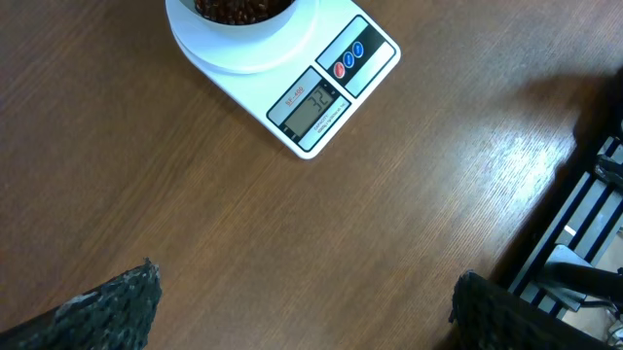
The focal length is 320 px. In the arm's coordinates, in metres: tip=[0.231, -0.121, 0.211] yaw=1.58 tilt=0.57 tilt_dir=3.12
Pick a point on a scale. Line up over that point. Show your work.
Scale: at (321, 92)
Going straight down, the gripper lands at: (305, 234)
Gap right in the picture ≈ 0.014 m
Gap up in the picture ≈ 0.139 m
Picture right, in the arm's axes = (cos(yaw), sin(yaw)) = (cos(1.58), sin(1.58)) = (-0.009, 1.000)
Picture up, in the arm's axes = (-sin(yaw), cos(yaw)) = (-1.000, -0.009)
Move = gap right × picture right + gap up × picture up = 0.014 × (-0.009, 1.000) + 0.139 × (-1.000, -0.009) = (-0.139, 0.013) m
Target = tip + move = (0.231, -0.121) + (-0.139, 0.013) = (0.092, -0.108) m
Length of the move = √((-0.139)² + 0.013²) = 0.140 m
Lined up before moving (within 0.02 m)? 0.140 ≥ 0.02, so no
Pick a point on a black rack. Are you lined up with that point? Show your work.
Black rack: at (584, 233)
Going straight down, the gripper lands at: (305, 234)
Gap right in the picture ≈ 0.278 m
Gap up in the picture ≈ 0.004 m
Picture right, in the arm's axes = (cos(yaw), sin(yaw)) = (cos(1.58), sin(1.58)) = (-0.009, 1.000)
Picture up, in the arm's axes = (-sin(yaw), cos(yaw)) = (-1.000, -0.009)
Move = gap right × picture right + gap up × picture up = 0.278 × (-0.009, 1.000) + 0.004 × (-1.000, -0.009) = (-0.007, 0.278) m
Target = tip + move = (0.231, -0.121) + (-0.007, 0.278) = (0.224, 0.157) m
Length of the move = √((-0.007)² + 0.278²) = 0.278 m
Lined up (within 0.02 m)? 0.278 ≥ 0.02, so no
